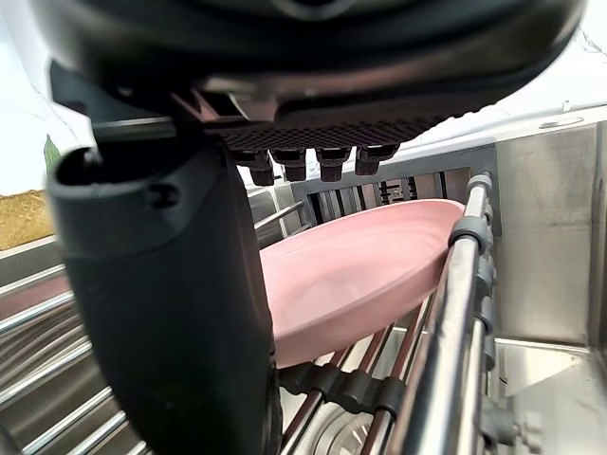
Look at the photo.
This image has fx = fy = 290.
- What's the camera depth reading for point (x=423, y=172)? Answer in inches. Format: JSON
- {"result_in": 10.7}
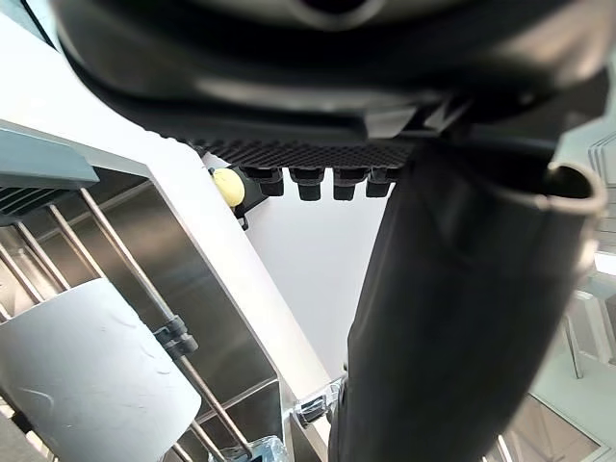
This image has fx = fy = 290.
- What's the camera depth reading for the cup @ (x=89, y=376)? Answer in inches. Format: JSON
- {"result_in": 6.4}
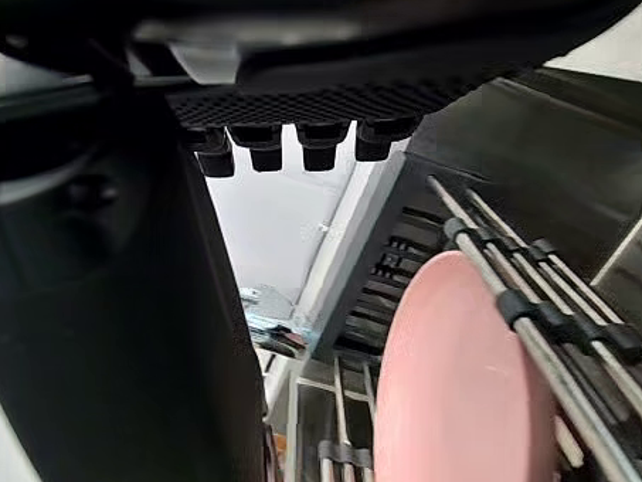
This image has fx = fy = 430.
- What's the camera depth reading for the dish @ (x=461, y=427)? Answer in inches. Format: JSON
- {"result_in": 10.1}
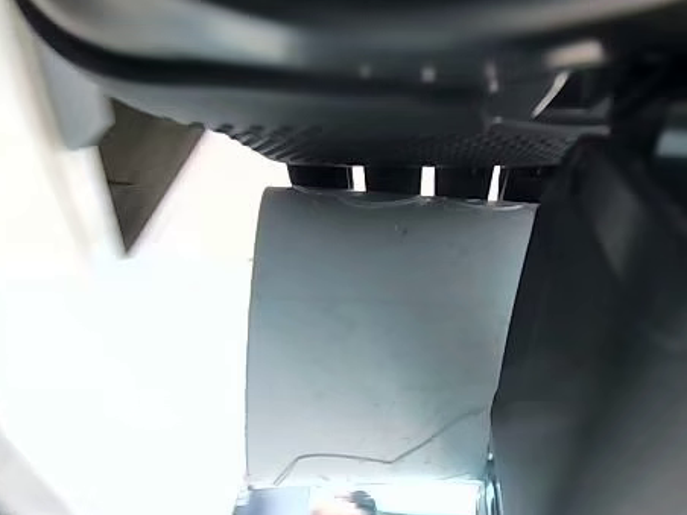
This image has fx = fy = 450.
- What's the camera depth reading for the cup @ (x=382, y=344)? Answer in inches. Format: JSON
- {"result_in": 3.8}
